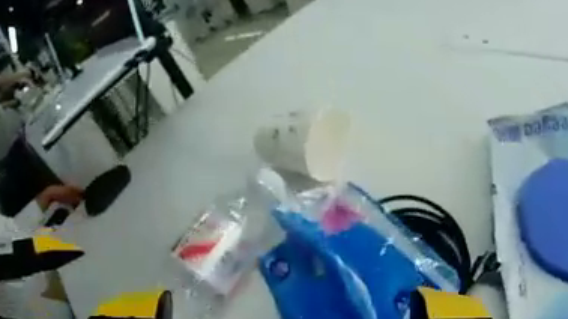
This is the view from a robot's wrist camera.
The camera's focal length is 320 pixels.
Suppose the picture is reflected across a vertical line. Would the paper cup then sit to the right or left of the wipes pack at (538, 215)? Answer: right
Turning the camera which way, left or right, would fail to move the wipes pack toward the centre of the frame? Answer: left
If you set aside whichever of the paper cup and the wipes pack is farther from the camera, is the paper cup what remains? Answer: no
Suppose the lens is sharp at the distance of the paper cup. Is the wipes pack blurry from being in front of the focus or behind the focus? Answer: in front of the focus
